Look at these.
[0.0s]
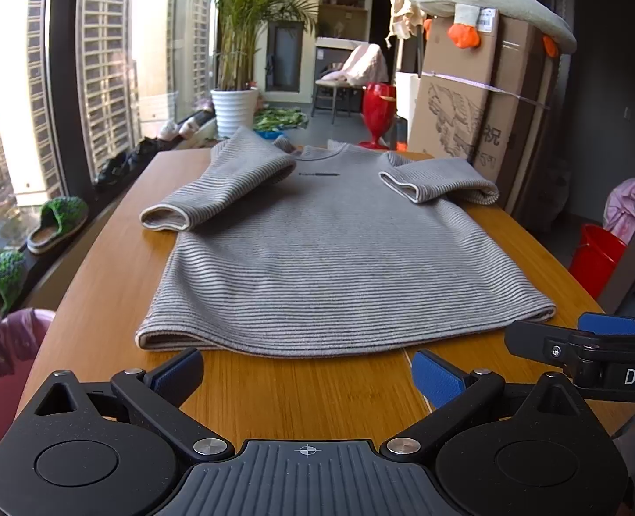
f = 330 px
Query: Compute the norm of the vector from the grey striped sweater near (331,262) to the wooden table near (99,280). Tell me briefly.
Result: Looks like 207 mm.
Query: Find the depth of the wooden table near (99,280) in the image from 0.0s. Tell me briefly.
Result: Estimated at 241 mm.
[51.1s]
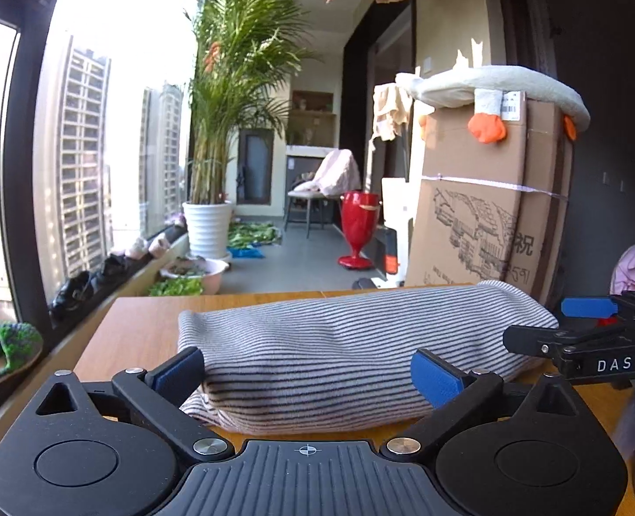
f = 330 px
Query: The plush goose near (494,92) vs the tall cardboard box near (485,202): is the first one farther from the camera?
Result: No.
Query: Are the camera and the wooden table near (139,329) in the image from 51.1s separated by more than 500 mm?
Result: No.
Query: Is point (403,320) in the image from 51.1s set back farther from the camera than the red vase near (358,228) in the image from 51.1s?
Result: No.
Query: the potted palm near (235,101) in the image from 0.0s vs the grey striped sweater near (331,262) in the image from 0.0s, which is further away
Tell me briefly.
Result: Looks like the potted palm.
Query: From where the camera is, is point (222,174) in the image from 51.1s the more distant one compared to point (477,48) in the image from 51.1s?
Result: Yes.
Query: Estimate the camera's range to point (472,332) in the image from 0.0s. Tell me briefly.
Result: That's 220 mm.
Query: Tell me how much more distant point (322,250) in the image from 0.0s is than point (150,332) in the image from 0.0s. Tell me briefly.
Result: 115 mm, approximately.
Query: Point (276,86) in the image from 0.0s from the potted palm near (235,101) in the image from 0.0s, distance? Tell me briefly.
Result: 2090 mm
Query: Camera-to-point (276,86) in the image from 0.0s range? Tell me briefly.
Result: Roughly 3647 mm from the viewpoint.
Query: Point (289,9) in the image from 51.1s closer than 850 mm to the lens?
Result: No.
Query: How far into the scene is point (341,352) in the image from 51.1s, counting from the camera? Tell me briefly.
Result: That's 188 mm.
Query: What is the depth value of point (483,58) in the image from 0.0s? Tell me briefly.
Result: Roughly 570 mm.
